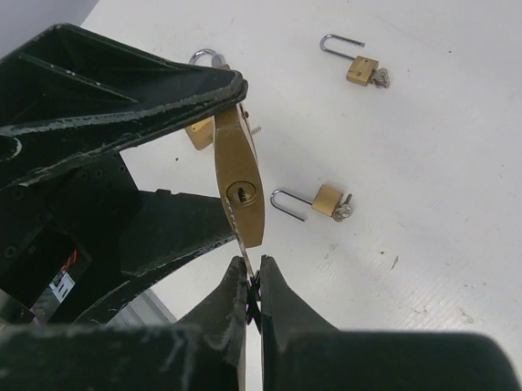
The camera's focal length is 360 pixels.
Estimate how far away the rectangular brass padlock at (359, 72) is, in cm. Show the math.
True size ≈ 3.1 cm
Edges: (355, 82), (368, 58)
Size in the image = √((368 - 355)² + (82 - 58)²) = 27 px
Distance from the camera = focal length · true size / size in the image = 360 · 3.1 / 27 = 41.3 cm
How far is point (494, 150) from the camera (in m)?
0.362
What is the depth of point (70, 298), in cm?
16.7
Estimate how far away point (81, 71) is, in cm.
14.5
